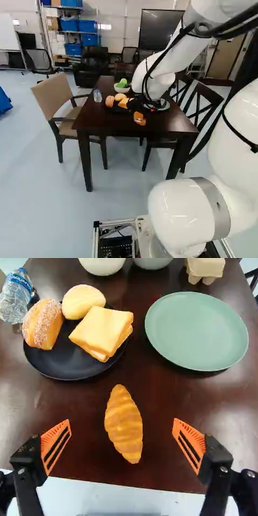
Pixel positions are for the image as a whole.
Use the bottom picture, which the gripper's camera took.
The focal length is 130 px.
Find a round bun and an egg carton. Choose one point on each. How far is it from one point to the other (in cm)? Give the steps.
Round bun: at (83, 302), depth ≈ 30.5 cm
Egg carton: at (205, 265), depth ≈ 35.1 cm
Gap in the image plane ≈ 35.8 cm
Depth gap = 35.1 - 30.5 = 4.6 cm
Straight-line distance = √(gap in the image plane² + depth gap²) = √(35.8² + 4.6²) = 36.1 cm
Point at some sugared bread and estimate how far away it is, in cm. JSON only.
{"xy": [43, 324], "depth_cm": 28.1}
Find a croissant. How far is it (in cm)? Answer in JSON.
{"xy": [125, 424], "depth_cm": 21.5}
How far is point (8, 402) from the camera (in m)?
0.275
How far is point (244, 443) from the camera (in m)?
0.243
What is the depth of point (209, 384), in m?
0.286
